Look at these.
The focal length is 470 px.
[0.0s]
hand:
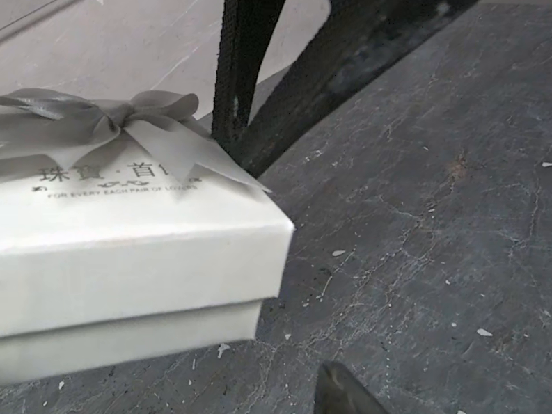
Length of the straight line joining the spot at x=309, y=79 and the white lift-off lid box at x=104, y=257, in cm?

Roughly 5.8 cm

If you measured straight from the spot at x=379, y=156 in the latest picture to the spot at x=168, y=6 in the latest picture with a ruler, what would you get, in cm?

Roughly 35.6 cm

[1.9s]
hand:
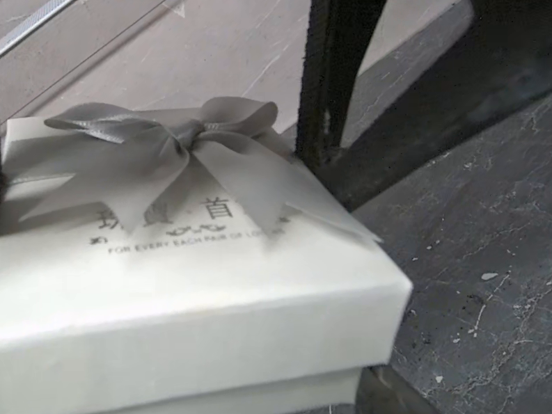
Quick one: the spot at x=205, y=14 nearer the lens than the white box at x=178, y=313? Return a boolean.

False

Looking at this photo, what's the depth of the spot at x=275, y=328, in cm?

Roughly 8.8 cm

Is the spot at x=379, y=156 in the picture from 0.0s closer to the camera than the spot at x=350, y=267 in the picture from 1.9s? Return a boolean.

False

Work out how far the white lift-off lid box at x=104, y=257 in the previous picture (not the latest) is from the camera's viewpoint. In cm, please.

Roughly 8.8 cm

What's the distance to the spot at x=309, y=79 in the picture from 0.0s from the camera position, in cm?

Roughly 10.8 cm

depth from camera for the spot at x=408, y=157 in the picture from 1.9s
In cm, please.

Roughly 9.9 cm

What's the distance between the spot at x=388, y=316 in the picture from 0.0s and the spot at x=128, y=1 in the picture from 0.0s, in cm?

Roughly 48.8 cm

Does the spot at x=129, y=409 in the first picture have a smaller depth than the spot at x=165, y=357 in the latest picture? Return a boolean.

False

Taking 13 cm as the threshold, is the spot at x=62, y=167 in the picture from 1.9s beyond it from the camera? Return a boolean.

False

